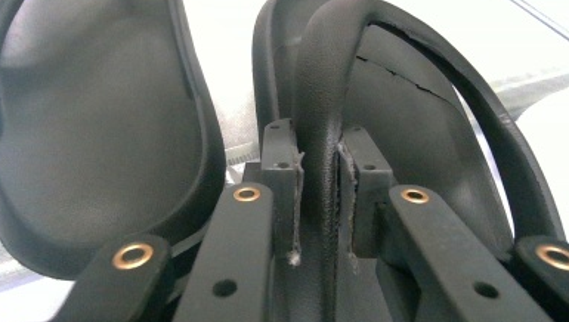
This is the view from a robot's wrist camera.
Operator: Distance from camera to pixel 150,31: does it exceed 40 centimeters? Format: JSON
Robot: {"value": false}
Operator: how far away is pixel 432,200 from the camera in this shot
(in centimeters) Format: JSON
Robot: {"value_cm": 7.2}
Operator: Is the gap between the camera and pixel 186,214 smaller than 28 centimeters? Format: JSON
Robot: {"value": true}
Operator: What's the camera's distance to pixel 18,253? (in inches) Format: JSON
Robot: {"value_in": 4.3}
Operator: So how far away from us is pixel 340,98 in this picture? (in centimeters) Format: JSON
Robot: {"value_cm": 10.0}
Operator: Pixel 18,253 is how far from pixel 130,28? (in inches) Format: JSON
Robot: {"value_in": 4.8}
